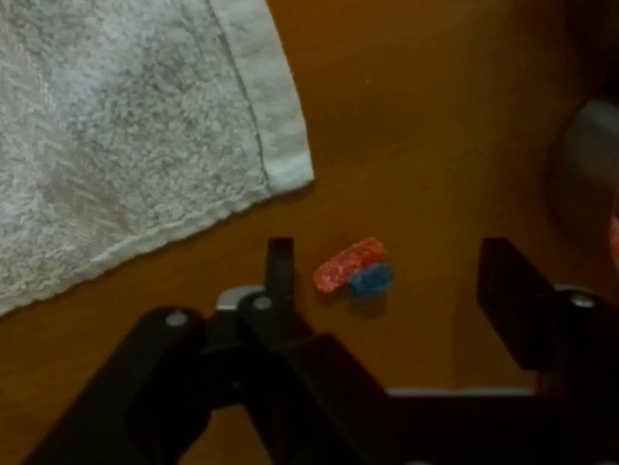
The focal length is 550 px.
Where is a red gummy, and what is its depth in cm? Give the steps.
Location: (365, 254)
Edge pixels: (316, 285), (381, 244)
Size in pixels = √((381 − 316)² + (285 − 244)²) = 77 px
Actual size ≈ 2.6 cm
Distance from the camera = focal length × actual size / size in pixels = 550 × 2.6 / 77 = 18.6 cm
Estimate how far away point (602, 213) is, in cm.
16.6
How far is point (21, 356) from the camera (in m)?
0.18
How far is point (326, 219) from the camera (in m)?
0.18
